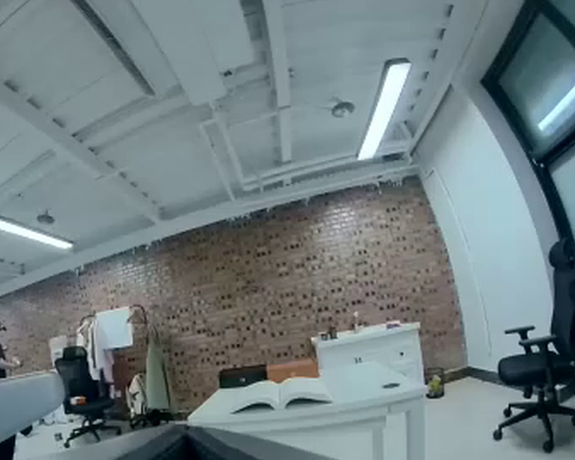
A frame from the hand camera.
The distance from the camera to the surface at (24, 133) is 139.2 centimeters.
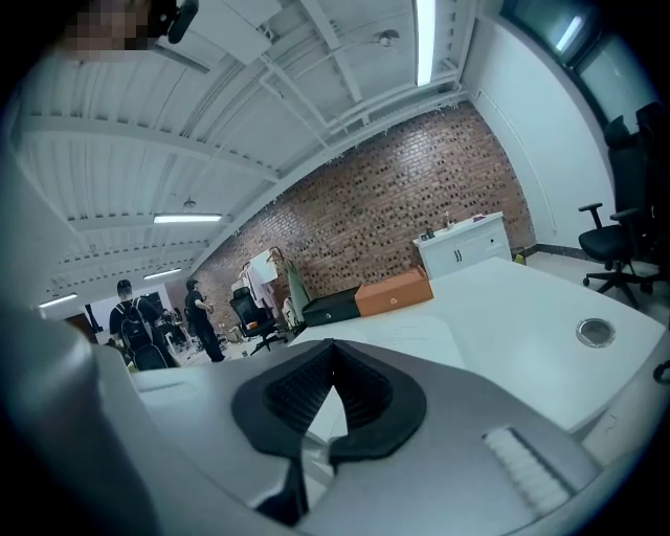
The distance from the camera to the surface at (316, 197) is 234.8 centimeters.
